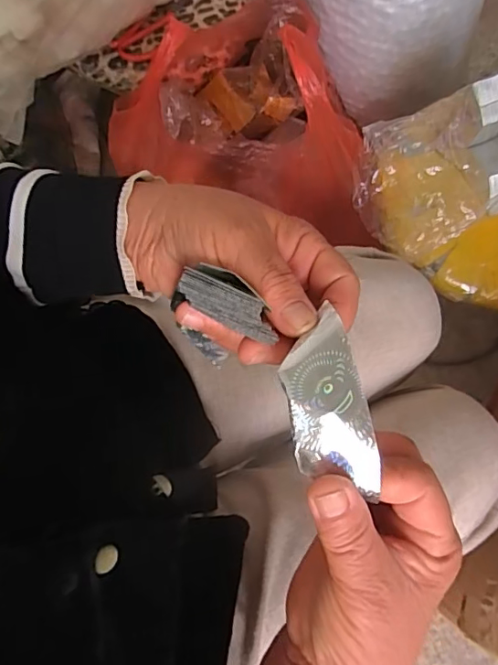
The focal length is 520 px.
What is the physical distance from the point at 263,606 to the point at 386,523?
0.177m

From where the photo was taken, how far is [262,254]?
241mm

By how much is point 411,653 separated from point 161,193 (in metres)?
0.252

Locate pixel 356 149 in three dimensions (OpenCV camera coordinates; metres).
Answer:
(0.125, -0.213, 0.565)

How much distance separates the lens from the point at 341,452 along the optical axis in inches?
9.26

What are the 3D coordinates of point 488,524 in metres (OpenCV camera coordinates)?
(0.205, 0.160, 0.443)

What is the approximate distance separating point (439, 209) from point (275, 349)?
1.149 ft

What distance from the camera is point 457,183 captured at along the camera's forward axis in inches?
20.11

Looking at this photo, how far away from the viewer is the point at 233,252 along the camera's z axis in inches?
9.66

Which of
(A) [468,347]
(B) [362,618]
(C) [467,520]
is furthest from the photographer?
(A) [468,347]

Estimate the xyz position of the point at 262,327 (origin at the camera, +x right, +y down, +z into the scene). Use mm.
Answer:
(7, -4, 237)

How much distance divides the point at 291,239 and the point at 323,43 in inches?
23.73

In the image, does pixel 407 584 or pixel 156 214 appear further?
pixel 156 214

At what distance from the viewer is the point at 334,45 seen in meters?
0.712

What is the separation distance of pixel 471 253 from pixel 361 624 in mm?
473

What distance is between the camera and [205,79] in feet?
2.417

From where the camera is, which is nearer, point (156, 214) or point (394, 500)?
point (394, 500)

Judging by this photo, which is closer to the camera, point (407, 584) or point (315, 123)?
point (407, 584)

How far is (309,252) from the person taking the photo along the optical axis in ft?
0.868

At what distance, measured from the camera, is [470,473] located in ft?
1.339

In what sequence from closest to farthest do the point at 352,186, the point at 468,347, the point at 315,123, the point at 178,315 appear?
the point at 178,315, the point at 315,123, the point at 352,186, the point at 468,347

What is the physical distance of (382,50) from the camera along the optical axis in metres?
0.686

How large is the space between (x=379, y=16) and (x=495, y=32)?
58.8cm
